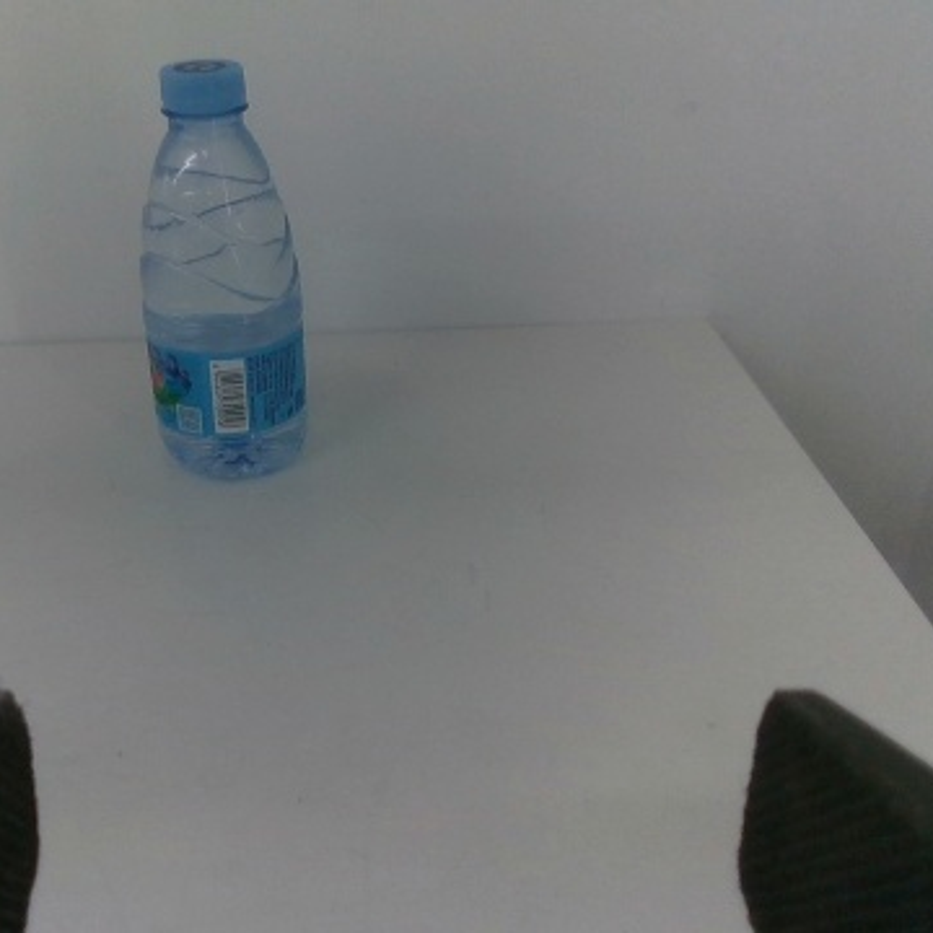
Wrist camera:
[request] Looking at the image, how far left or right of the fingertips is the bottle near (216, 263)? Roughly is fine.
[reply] 5 centimetres to the left
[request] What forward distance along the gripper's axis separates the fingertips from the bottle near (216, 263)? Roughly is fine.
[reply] 36 centimetres
